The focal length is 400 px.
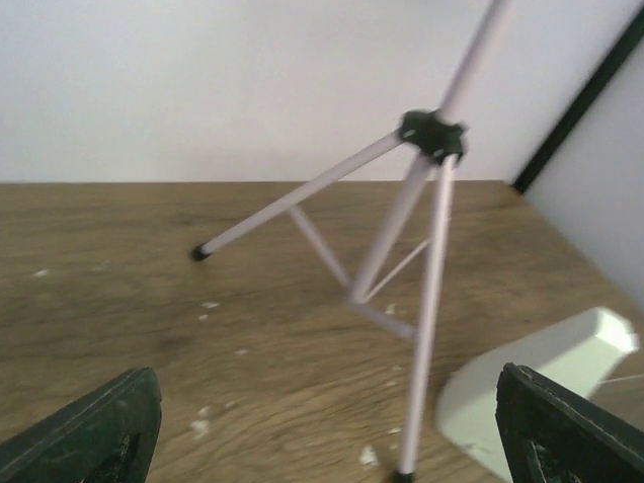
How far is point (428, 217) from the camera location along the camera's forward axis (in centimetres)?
71.9

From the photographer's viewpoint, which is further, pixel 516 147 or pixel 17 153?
pixel 516 147

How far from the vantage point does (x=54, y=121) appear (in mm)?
486

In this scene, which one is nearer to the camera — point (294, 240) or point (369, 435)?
point (369, 435)

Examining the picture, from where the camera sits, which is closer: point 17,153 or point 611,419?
point 611,419

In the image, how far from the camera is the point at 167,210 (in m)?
0.554

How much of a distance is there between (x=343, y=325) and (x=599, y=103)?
0.723 m

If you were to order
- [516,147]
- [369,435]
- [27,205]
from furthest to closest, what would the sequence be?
[516,147] → [27,205] → [369,435]

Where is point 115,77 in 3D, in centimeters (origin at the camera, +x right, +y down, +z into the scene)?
(-24.8, -19.7, 47.7)

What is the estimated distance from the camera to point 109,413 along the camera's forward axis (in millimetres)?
74

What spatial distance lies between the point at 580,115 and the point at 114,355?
0.934 m

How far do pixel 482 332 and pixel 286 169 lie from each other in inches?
15.67

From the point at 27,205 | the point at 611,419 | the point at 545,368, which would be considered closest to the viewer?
the point at 611,419

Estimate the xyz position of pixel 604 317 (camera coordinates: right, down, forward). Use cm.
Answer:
(22.9, 6.2, 31.6)

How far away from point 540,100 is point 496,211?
0.232 metres

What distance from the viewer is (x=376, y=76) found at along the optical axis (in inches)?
23.87

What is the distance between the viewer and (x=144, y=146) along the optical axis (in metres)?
0.551

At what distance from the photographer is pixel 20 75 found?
44.2 centimetres

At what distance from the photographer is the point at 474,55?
0.937 feet

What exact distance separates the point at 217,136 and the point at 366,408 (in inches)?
16.54

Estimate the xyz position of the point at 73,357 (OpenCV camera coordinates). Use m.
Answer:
(-0.238, 0.111, 0.377)

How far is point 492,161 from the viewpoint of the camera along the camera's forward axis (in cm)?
86.3

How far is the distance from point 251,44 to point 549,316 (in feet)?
1.927
